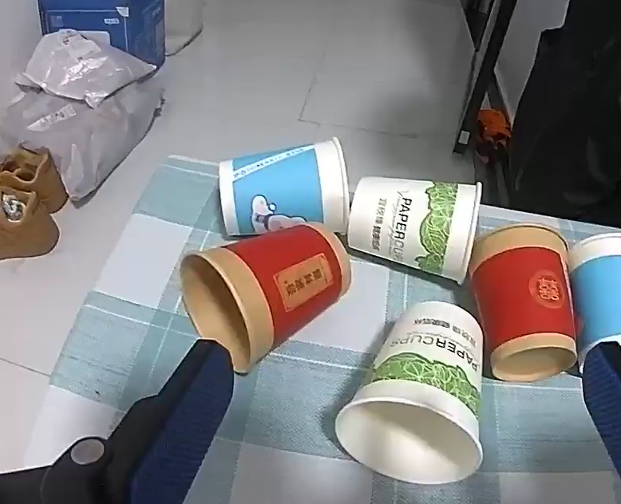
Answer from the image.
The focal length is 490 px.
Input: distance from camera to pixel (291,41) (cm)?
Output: Pixel (291,41) appears at a camera distance of 150.3 cm.
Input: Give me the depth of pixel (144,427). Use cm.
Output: The estimated depth of pixel (144,427) from the camera is 8.2 cm.
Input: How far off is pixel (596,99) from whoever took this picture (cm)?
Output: The estimated depth of pixel (596,99) from the camera is 42.4 cm.
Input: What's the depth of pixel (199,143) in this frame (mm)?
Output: The camera sees pixel (199,143) at a depth of 1098 mm.
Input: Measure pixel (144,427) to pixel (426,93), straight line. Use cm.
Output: A straight line from pixel (144,427) to pixel (426,93) would be 139.0 cm long.
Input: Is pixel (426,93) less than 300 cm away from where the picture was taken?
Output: yes
